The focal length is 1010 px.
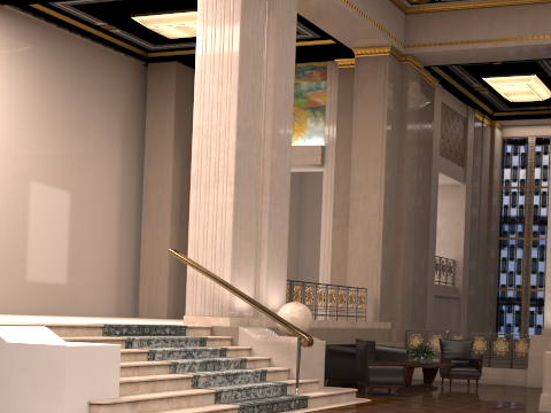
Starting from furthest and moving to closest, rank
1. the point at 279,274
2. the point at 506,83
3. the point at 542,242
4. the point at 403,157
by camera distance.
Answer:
the point at 542,242 → the point at 506,83 → the point at 403,157 → the point at 279,274

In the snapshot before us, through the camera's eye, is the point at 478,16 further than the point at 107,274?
No

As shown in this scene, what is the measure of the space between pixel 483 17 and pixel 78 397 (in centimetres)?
1278

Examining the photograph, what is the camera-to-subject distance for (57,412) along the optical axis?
9091 mm

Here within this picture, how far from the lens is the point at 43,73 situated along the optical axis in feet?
63.6

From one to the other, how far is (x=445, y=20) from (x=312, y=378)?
8863mm

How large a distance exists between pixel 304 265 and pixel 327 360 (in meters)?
12.7

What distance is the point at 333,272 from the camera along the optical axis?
2035 cm

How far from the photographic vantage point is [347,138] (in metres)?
20.5

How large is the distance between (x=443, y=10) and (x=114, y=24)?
20.6 feet

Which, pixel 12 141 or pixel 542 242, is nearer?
pixel 12 141

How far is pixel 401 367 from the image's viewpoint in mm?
14749

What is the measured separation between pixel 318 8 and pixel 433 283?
7248mm

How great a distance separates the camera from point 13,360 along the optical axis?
30.7ft

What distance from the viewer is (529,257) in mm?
25873

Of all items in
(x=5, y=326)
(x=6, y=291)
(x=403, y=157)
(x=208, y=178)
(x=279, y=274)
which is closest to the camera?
(x=5, y=326)

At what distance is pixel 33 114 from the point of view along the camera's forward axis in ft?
62.7

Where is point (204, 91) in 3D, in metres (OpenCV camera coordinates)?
(-0.97, -1.60, 14.54)

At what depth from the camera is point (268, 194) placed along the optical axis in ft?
49.5

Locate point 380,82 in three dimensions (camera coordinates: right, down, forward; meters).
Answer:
(2.02, -2.37, 19.58)

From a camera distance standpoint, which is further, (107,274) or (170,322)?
(107,274)

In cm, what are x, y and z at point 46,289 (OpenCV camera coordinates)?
(-427, 157, 1927)

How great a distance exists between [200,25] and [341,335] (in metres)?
5.82
